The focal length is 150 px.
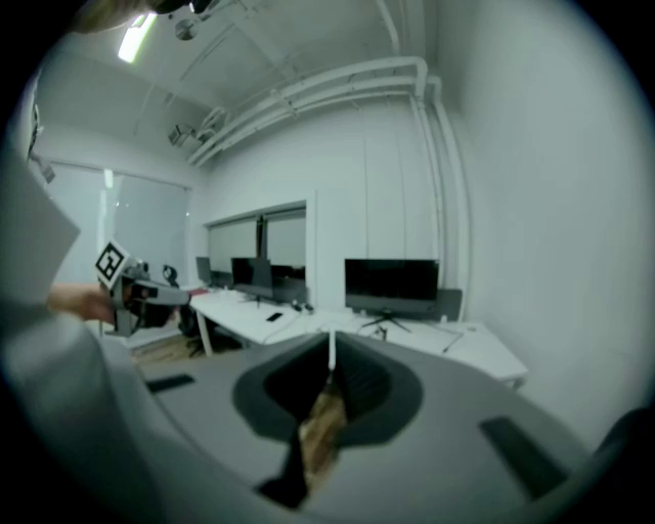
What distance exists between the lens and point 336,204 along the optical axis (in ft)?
4.38

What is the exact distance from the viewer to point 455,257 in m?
0.97

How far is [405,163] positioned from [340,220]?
2.479 ft

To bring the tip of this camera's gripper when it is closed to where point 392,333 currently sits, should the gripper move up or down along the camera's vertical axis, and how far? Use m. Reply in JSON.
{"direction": "down", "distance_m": 0.430}

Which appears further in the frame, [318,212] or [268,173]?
[268,173]

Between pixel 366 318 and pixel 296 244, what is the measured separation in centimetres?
108.2

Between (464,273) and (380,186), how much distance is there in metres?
0.94

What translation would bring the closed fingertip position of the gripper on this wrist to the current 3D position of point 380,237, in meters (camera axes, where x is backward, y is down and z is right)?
(-1.097, -0.204, 0.400)

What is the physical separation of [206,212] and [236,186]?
3.171ft

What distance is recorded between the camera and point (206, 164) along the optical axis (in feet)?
7.09

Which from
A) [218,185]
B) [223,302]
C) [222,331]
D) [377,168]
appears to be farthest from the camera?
[218,185]

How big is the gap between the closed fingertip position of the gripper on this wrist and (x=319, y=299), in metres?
1.34

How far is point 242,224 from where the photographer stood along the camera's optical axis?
2022 mm

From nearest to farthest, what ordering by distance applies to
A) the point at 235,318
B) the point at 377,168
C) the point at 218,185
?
the point at 235,318, the point at 377,168, the point at 218,185

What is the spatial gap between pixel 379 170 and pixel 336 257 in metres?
0.85

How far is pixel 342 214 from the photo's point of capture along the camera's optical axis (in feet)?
4.31

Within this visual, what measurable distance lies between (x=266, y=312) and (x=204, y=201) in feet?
8.32

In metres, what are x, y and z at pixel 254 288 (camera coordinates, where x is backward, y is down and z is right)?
(-1.372, 0.303, -0.740)

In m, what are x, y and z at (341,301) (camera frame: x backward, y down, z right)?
(-1.318, 0.394, 0.087)

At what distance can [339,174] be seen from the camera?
1325mm

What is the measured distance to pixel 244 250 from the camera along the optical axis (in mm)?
1999

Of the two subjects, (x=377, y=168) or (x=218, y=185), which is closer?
(x=377, y=168)

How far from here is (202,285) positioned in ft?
6.60

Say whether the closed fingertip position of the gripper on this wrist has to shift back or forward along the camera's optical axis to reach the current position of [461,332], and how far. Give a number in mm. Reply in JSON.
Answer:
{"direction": "forward", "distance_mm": 645}

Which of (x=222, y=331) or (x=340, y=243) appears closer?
(x=340, y=243)

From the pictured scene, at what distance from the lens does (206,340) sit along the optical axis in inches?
49.51

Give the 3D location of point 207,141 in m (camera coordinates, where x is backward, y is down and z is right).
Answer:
(-1.508, -1.622, -1.751)
